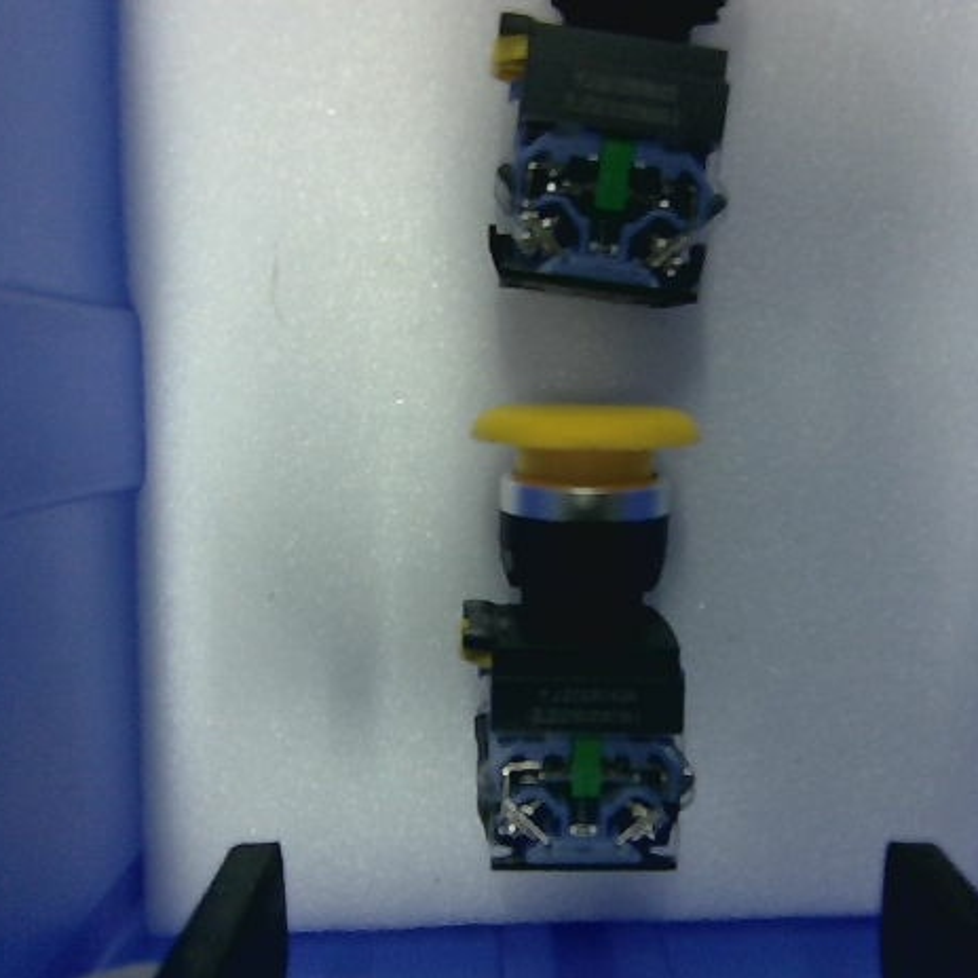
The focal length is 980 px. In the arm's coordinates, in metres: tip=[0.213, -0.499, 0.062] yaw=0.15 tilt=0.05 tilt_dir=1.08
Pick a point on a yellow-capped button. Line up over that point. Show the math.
Yellow-capped button: at (588, 634)
Where the gripper would land: (589, 845)
Gap right in the image ≈ 0.000 m
Gap up in the image ≈ 0.036 m
Image right, in the arm's axes = (cos(yaw), sin(yaw)) = (cos(0.15), sin(0.15)) = (0.989, 0.149)
Image up, in the arm's axes = (-sin(yaw), cos(yaw)) = (-0.149, 0.989)
Move = gap right × image right + gap up × image up = 0.000 × (0.989, 0.149) + 0.036 × (-0.149, 0.989) = (-0.005, 0.036) m
Goal = tip + move = (0.213, -0.499) + (-0.005, 0.036) = (0.208, -0.463) m
Length of the move = √((-0.005)² + 0.036²) = 0.036 m
Lined up before moving (within 0.02 m)? 0.036 ≥ 0.02, so no
